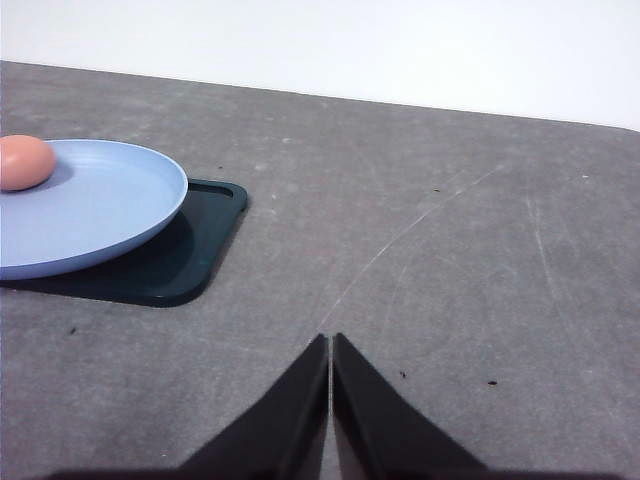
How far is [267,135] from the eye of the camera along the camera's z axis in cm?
55.4

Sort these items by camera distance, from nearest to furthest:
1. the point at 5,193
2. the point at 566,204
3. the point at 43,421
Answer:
the point at 43,421
the point at 5,193
the point at 566,204

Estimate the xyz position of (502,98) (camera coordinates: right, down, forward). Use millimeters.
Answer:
(267, -216, 698)

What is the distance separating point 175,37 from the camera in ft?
2.223

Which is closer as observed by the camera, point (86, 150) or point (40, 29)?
point (86, 150)

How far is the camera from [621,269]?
0.381 meters

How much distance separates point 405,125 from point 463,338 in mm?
404

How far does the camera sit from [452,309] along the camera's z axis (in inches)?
12.53

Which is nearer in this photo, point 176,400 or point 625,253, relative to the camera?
point 176,400

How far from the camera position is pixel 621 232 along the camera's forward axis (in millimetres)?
435

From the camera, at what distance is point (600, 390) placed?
0.270 m

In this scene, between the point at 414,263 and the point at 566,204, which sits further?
the point at 566,204

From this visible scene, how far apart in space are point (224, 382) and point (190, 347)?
3.4 cm

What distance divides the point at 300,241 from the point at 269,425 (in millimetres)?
295

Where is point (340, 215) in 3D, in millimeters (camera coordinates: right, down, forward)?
(11, -21, 412)

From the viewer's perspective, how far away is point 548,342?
11.82 inches

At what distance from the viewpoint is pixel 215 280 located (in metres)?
0.320

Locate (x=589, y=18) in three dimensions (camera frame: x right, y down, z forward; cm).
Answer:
(36.3, -30.7, 63.0)

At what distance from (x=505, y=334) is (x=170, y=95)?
1.807 feet

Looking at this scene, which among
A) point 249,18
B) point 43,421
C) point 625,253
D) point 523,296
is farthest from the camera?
point 249,18

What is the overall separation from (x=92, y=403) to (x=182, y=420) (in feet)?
0.155

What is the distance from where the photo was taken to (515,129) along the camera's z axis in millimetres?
665

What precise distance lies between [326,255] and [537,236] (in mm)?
201
